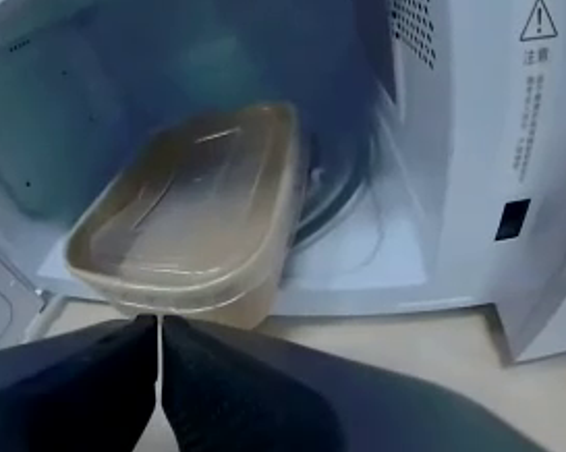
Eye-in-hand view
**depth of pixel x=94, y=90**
roughly 0.295m

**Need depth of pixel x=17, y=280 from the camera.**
roughly 0.203m

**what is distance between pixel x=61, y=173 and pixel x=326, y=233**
roughly 0.250m

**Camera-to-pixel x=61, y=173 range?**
roughly 0.251m

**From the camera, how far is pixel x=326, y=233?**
roughly 0.214m

